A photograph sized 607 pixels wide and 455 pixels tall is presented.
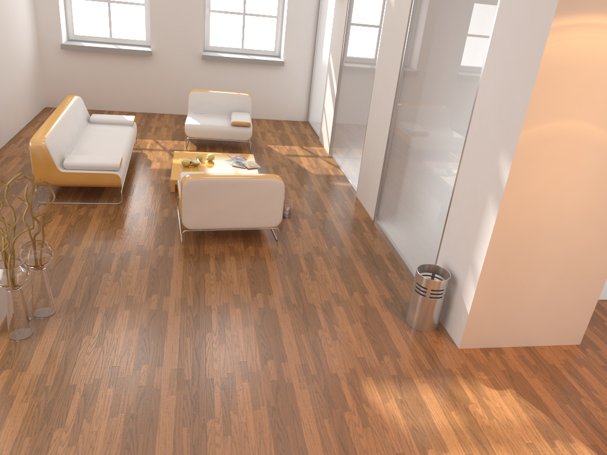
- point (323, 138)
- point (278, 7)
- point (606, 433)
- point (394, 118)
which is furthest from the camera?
point (278, 7)

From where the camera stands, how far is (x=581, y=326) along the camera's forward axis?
3.91 meters

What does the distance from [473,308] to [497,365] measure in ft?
1.44

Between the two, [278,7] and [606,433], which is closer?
[606,433]

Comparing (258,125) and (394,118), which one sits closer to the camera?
(394,118)

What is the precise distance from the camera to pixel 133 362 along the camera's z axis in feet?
10.9

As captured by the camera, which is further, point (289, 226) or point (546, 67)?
point (289, 226)

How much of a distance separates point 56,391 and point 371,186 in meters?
3.74

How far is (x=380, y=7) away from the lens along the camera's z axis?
18.4 ft

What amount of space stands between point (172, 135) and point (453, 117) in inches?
192

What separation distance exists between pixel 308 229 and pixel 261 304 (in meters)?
1.45

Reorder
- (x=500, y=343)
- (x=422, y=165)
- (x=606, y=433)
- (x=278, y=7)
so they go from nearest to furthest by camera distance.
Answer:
(x=606, y=433), (x=500, y=343), (x=422, y=165), (x=278, y=7)

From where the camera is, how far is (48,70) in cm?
818

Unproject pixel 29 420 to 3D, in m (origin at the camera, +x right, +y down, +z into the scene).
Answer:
(-1.48, 1.05, 2.85)

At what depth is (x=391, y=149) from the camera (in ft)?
17.2

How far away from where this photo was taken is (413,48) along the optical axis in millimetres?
4733

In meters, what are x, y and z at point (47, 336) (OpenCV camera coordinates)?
(-1.69, 0.72, 3.47)

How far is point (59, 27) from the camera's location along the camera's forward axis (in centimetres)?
795

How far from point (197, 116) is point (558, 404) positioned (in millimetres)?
5831

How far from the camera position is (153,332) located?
3.62 meters

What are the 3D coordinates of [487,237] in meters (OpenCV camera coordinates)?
(1.21, 0.07, 3.45)

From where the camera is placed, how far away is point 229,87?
8769mm

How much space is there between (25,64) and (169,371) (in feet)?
19.9
